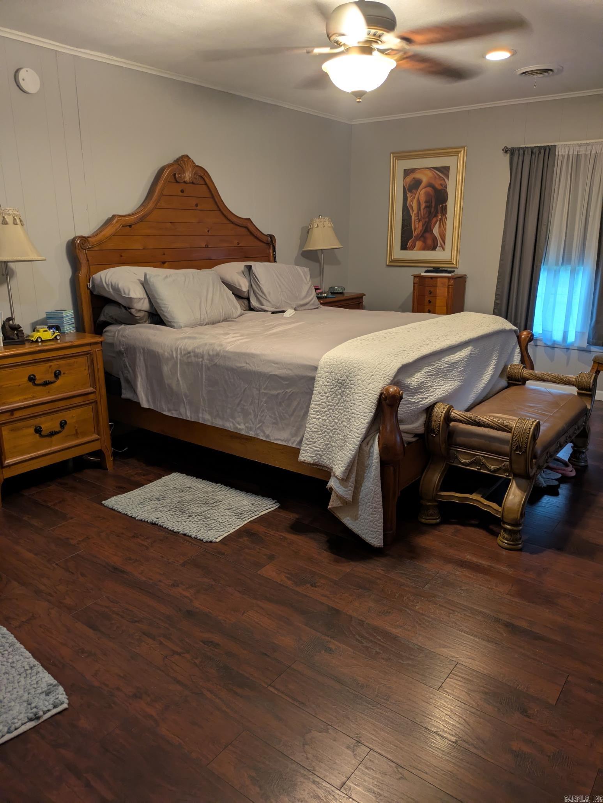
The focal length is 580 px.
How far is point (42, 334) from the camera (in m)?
3.358
